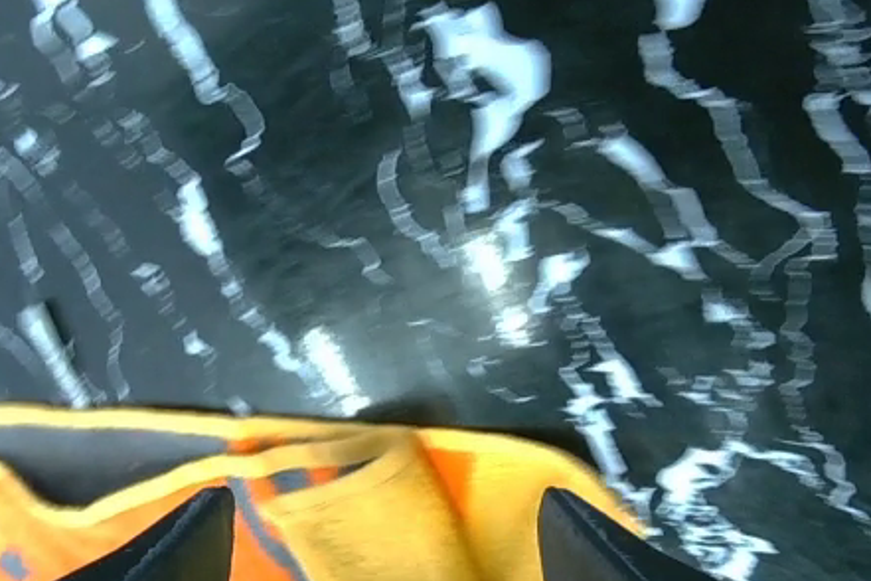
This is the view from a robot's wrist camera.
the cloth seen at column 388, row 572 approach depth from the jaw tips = 2.4 in.
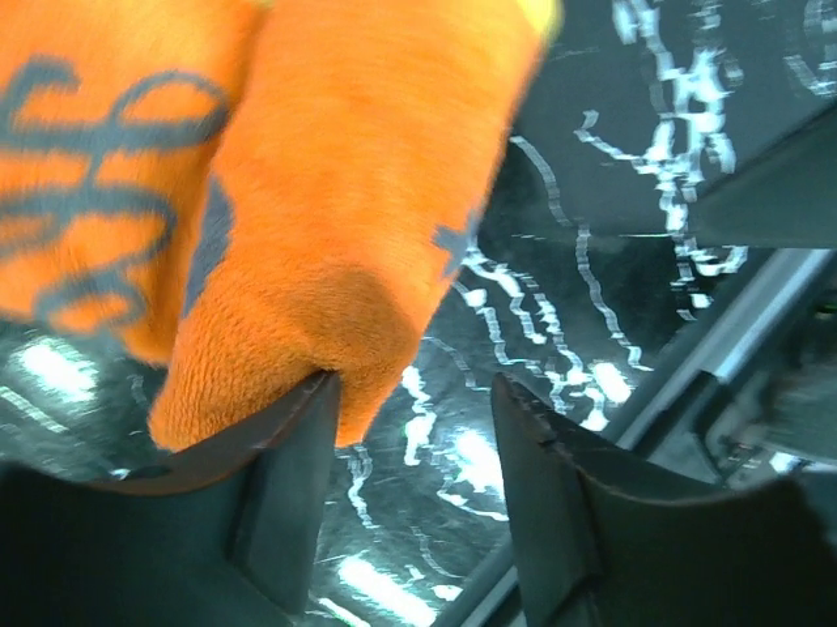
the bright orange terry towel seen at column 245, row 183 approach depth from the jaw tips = 1.1 in.
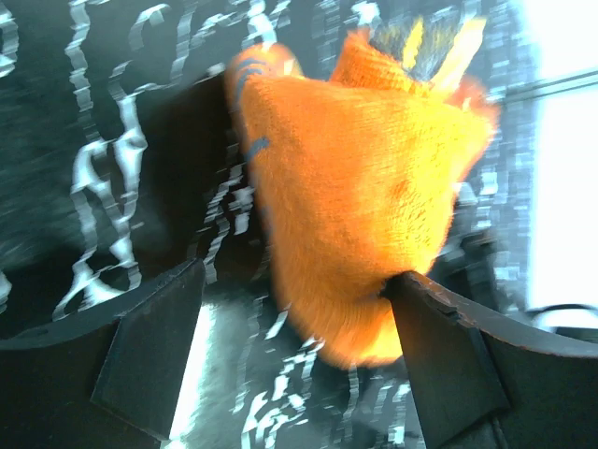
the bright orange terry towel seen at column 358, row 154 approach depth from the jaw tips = 0.9 in.
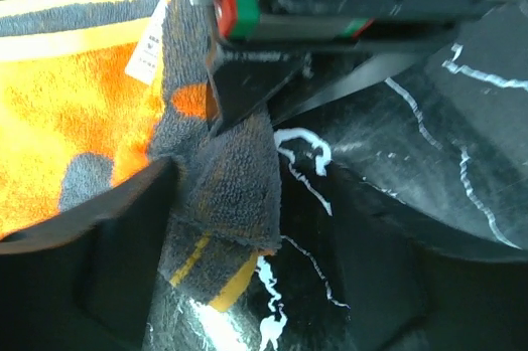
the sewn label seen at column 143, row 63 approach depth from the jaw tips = 2.4 in.
